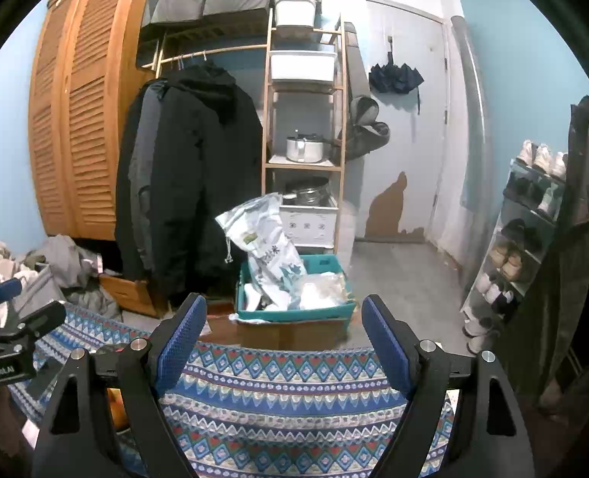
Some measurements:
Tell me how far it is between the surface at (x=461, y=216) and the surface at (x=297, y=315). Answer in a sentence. They're about 1.54 m apart.
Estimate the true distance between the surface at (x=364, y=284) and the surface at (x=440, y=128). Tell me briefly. Around 1.34 m.
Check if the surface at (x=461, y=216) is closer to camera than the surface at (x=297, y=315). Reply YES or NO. NO
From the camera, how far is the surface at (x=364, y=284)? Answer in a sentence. That's 1.37 m.
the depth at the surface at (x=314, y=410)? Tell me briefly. 0.38 m.
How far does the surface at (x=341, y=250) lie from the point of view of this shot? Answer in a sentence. It's about 1.34 m away.
